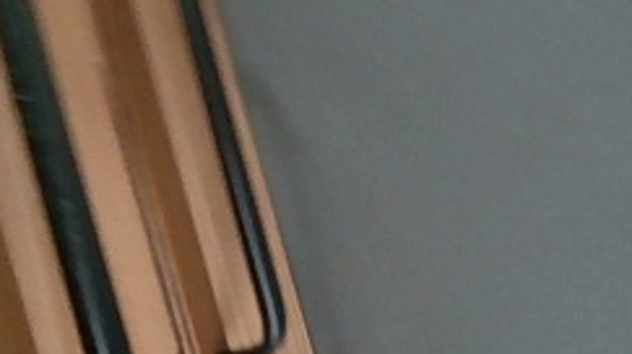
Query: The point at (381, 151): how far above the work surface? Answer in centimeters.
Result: 0.0
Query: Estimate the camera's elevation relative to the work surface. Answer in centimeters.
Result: 49.0
